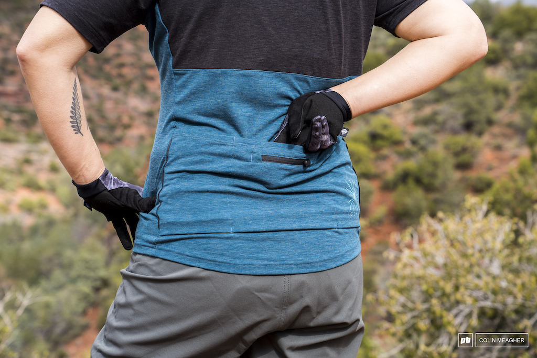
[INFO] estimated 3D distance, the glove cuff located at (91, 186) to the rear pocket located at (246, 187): 306 millimetres
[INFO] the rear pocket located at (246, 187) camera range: 781 millimetres
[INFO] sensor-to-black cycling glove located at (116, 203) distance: 901 millimetres
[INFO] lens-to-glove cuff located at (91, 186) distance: 889 millimetres
